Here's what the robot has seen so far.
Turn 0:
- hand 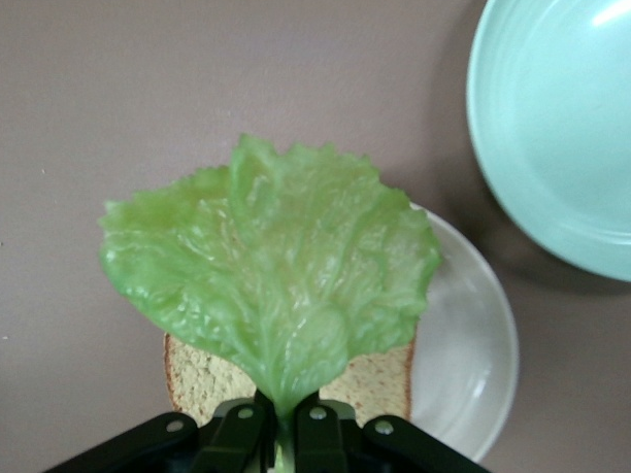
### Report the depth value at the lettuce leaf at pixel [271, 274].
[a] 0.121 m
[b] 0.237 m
a

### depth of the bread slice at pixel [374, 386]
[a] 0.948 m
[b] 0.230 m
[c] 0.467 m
b

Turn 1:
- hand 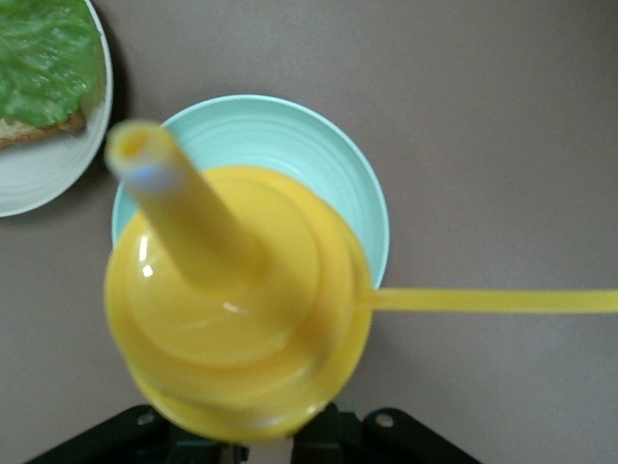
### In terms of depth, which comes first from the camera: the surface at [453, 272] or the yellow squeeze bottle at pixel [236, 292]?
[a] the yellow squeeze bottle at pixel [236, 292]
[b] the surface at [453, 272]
a

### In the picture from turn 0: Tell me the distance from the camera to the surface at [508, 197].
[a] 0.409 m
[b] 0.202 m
b

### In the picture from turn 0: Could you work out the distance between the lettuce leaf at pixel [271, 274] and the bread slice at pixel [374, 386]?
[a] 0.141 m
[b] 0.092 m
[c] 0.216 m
a

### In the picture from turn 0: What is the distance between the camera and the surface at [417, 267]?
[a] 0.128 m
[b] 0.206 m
a

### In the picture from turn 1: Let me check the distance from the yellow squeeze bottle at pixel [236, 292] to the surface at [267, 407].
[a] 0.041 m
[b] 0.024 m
b

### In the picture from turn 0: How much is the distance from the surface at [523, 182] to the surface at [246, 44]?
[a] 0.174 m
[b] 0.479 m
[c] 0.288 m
a

